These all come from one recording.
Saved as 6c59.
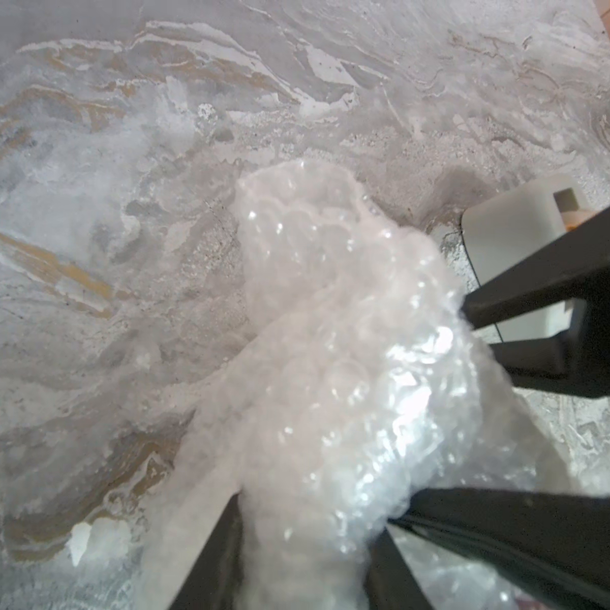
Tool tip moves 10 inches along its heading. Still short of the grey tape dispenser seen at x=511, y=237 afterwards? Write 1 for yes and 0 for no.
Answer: 0
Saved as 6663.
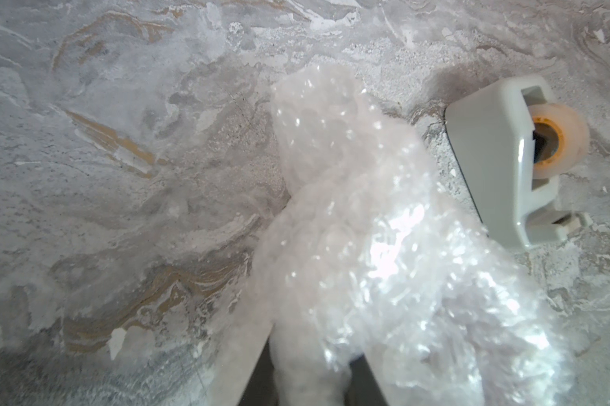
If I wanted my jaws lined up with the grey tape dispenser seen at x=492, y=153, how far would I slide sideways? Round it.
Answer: 5 inches right to line up with the grey tape dispenser seen at x=492, y=153.
